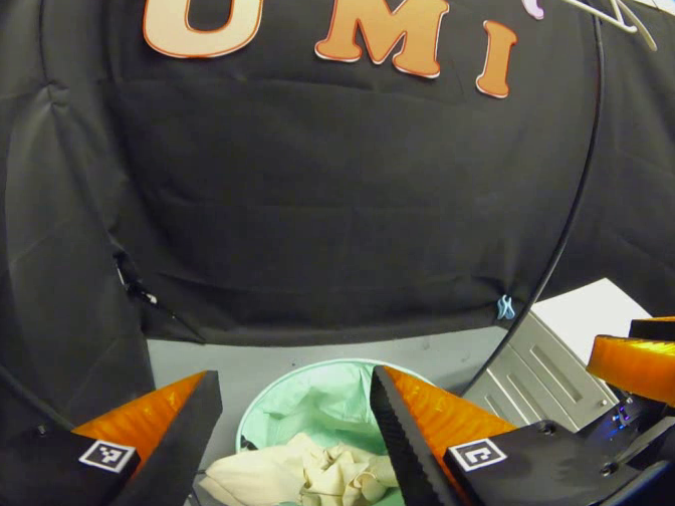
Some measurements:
(1) What's the distance to the pale grey floor at (215, 360) from the camera position (cm)?
Solution: About 93.5 cm
(2) Quick one: depth of the spot at (354, 17) (cm)?
Solution: About 52.5 cm
(3) How much is the distance from the pale grey floor at (215, 360) to the spot at (375, 322) (cm)?
Solution: About 54.8 cm
(4) Does the spot at (519, 367) fall at a range of less than 93 cm from the camera?
Solution: Yes
(5) How far off is the spot at (291, 311) from whoever took this picture (cm)?
Solution: About 98.0 cm
